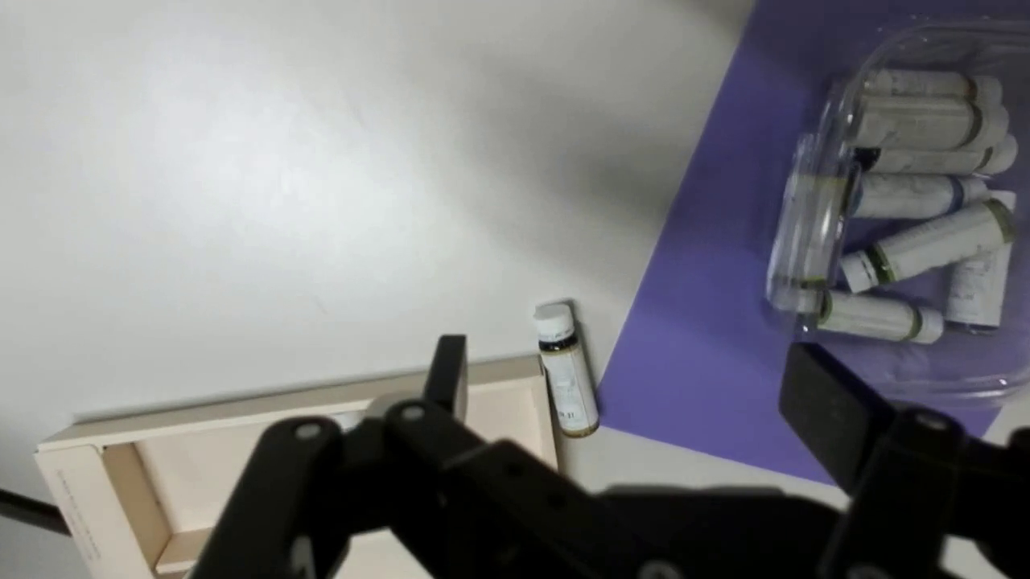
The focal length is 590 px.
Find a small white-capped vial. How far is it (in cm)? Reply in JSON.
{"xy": [881, 318], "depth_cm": 33.1}
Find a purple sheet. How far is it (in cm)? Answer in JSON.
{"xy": [695, 367], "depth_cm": 36.2}
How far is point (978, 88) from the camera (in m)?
0.295
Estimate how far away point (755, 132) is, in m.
0.319
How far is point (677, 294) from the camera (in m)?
0.347
